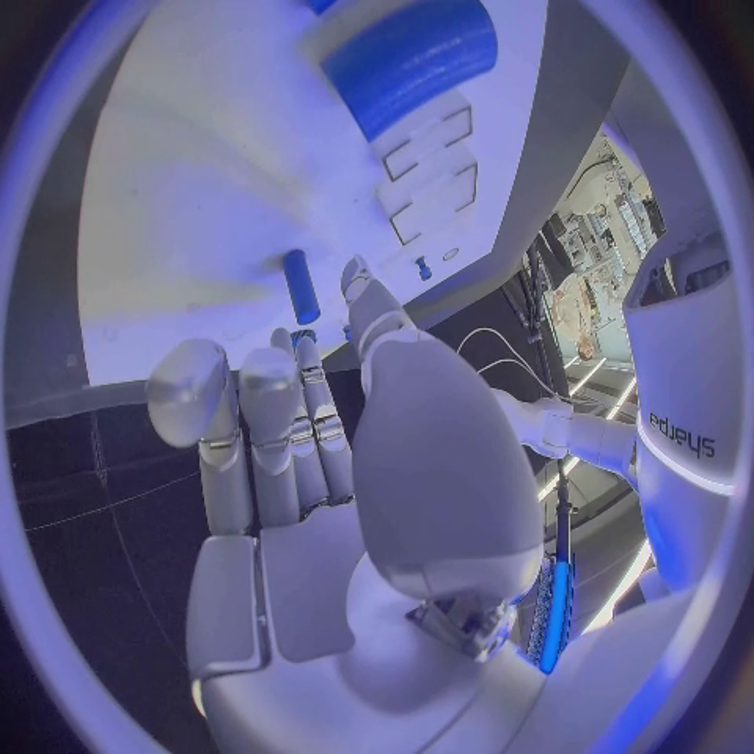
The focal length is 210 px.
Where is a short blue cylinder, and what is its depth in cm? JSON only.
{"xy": [297, 270], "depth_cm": 12.8}
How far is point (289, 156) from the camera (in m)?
0.077
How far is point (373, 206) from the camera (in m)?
0.134
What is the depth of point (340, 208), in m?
0.122
